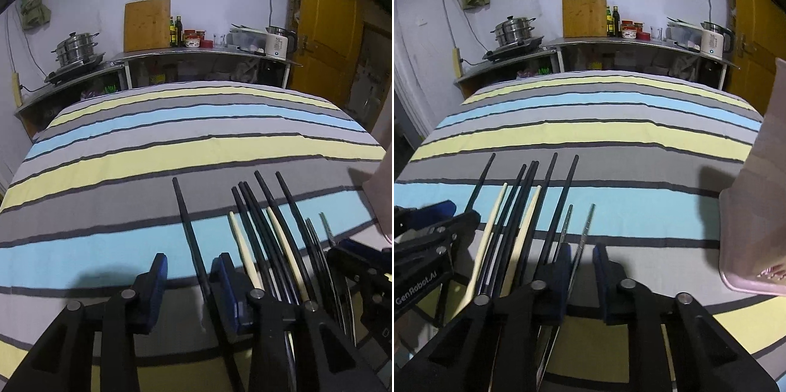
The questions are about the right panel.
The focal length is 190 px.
**Camera-wise, the spot at pixel 443,300 or the spot at pixel 474,117, which is closer?**
It's the spot at pixel 443,300.

**I'd like to know the distance between the striped cloth at 642,169 and the spot at pixel 532,212.**
Approximately 4.2 inches.

**Which is nearer to the camera, would you say: the striped cloth at 642,169 or the spot at pixel 559,140?**
Pretty sure it's the striped cloth at 642,169.

**For this image, is the spot at pixel 529,81 less than 30 inches away from the camera? Yes or no?**
Yes

**What's the straight distance from the spot at pixel 443,300 over to the spot at pixel 498,279?**
Just about 2.5 inches.

**Can you tell how far the spot at pixel 532,212 is from the camera?**
Approximately 5.8 inches.

